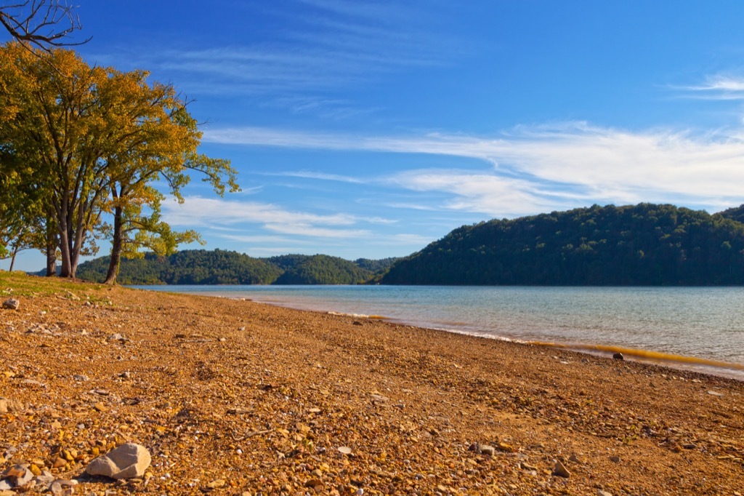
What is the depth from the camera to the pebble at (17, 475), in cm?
372.1
